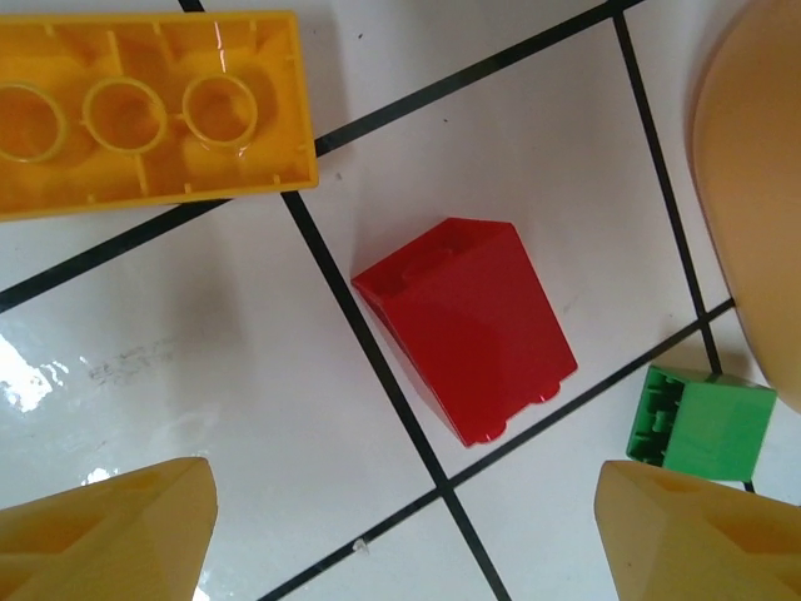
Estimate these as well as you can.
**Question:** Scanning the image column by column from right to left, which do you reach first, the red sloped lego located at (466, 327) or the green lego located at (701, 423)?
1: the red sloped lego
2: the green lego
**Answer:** 2

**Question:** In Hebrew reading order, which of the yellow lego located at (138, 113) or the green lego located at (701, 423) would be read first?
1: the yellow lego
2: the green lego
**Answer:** 2

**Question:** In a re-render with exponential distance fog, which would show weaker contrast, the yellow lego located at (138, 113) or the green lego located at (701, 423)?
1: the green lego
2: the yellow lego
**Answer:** 1

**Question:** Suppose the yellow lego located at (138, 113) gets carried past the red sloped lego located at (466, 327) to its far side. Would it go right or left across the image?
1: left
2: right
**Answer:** 2

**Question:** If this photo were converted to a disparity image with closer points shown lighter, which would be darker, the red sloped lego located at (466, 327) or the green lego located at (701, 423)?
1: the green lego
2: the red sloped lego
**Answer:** 1

